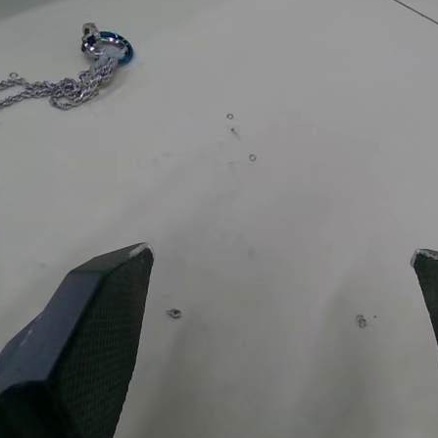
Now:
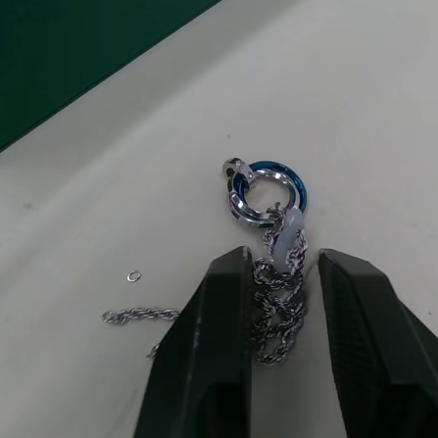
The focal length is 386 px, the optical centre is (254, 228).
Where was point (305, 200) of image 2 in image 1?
[131, 55]
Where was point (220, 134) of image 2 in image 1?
[88, 21]
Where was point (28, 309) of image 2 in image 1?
out of view
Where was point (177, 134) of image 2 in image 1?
[59, 17]
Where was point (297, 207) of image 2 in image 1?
[123, 54]
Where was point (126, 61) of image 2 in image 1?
out of view
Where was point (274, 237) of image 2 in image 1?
[103, 63]
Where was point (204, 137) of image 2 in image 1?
[77, 21]
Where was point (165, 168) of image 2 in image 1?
[46, 31]
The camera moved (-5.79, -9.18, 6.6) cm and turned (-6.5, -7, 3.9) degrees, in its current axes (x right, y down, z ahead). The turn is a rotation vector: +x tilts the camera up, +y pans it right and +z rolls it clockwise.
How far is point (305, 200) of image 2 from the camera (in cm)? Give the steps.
In image 1: (131, 55)
Lens distortion: small
Corrected for the turn = (131, 55) rotated by (6.5, 7, -3.9) degrees = (163, 14)
Parallax in y = 14 - 200 = -186 px
Pixels from centre = 14 - 228 = -214 px
Depth = (focal length × move down - pixels from centre × move ahead) / parallax = (386 × (-9.18) - (-214) × 6.6) / (-186) = (-3543.48 - (-1412.4)) / (-186) = -2131.08 / (-186) = 11.5 cm
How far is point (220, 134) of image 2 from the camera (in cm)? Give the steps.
In image 1: (88, 21)
Lens distortion: small
Corrected for the turn = (88, 21) rotated by (6.5, 7, -3.9) degrees = (117, -17)
Parallax in y = -17 - 134 = -151 px
Pixels from centre = -17 - 228 = -245 px
Depth = (focal length × move down - pixels from centre × move ahead) / parallax = (386 × (-9.18) - (-245) × 6.6) / (-151) = (-3543.48 - (-1617)) / (-151) = -1926.48 / (-151) = 12.8 cm
